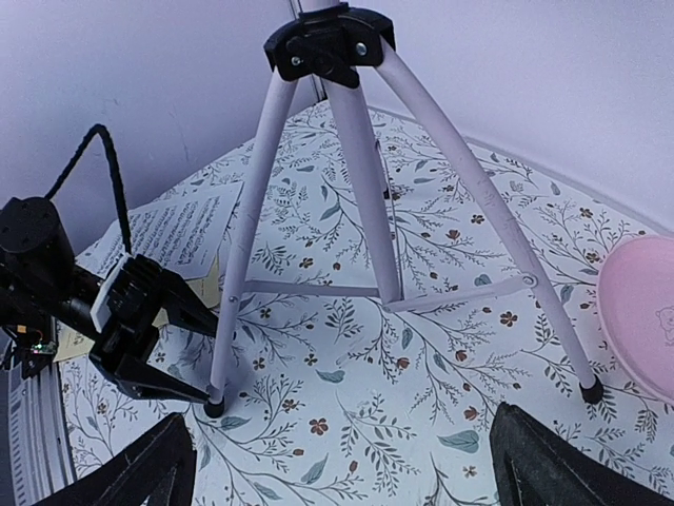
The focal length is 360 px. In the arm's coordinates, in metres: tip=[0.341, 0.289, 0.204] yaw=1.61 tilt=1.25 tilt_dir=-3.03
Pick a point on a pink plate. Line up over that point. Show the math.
Pink plate: pixel (635, 287)
Going straight down, the gripper lands at: (400, 498)
Error right in the picture ~ 0.271 m
Error up in the picture ~ 0.139 m
Picture right, in the arm's axes = (cos(yaw), sin(yaw)) = (cos(1.61), sin(1.61)) = (-0.039, 0.999)
Picture up, in the arm's axes = (-sin(yaw), cos(yaw)) = (-0.999, -0.039)
Move = error right * picture right + error up * picture up = 0.271 * (-0.039, 0.999) + 0.139 * (-0.999, -0.039) = (-0.149, 0.265) m
Goal = tip + move = (0.341, 0.289) + (-0.149, 0.265) = (0.192, 0.554) m
Length of the move = sqrt((-0.149)**2 + 0.265**2) = 0.304 m
Lined up already (within 0.02 m)? 0.304 >= 0.02, so no
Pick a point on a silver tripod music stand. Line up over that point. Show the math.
Silver tripod music stand: pixel (348, 100)
Going straight down, the gripper lands at: (400, 498)
Error right in the picture ~ 0.015 m, after correcting for the viewing angle (in raw pixels, the point is left of the landing spot)
Error up in the picture ~ 0.146 m
Picture right, in the arm's axes = (cos(yaw), sin(yaw)) = (cos(1.61), sin(1.61)) = (-0.039, 0.999)
Picture up, in the arm's axes = (-sin(yaw), cos(yaw)) = (-0.999, -0.039)
Move = error right * picture right + error up * picture up = 0.015 * (-0.039, 0.999) + 0.146 * (-0.999, -0.039) = (-0.146, 0.009) m
Goal = tip + move = (0.341, 0.289) + (-0.146, 0.009) = (0.195, 0.298) m
Length of the move = sqrt((-0.146)**2 + 0.009**2) = 0.146 m
Lined up already (within 0.02 m)? 0.146 >= 0.02, so no
